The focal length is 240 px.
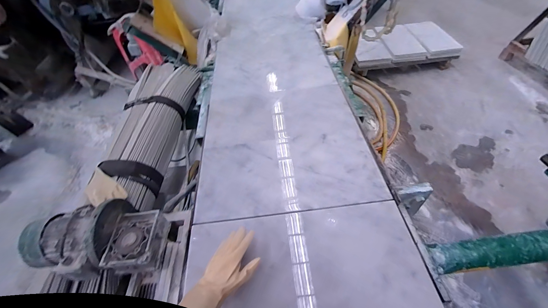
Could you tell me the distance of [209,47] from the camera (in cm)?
143.3

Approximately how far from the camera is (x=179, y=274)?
2.109 feet

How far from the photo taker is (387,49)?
2.231 m

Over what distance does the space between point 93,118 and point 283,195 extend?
5.989 ft

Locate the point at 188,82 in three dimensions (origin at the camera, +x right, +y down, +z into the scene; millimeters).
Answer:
(-449, -377, 1245)

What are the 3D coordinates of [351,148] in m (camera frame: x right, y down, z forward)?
(0.279, -0.020, 0.851)

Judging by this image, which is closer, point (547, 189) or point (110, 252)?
point (110, 252)

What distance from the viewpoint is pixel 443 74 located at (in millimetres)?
2290

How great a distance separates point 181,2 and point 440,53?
7.258ft

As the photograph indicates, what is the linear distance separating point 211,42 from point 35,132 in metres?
1.371

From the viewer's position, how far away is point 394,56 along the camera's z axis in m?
2.190

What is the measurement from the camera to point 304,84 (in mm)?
1088

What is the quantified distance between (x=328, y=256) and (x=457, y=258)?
39.4 centimetres

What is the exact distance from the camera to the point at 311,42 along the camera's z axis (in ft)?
4.481

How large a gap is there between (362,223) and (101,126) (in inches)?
77.44

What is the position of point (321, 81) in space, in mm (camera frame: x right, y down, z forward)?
(219, -339, 1098)

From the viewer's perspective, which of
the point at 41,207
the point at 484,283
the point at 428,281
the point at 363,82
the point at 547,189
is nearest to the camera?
the point at 428,281

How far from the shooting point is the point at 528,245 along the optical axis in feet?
2.261

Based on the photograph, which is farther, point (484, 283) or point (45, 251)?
point (484, 283)

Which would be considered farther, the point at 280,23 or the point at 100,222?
the point at 280,23

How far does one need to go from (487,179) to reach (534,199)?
32.0 cm

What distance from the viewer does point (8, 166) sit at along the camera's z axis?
1505mm

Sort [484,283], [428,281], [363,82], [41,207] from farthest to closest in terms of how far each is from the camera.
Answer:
[363,82], [41,207], [484,283], [428,281]
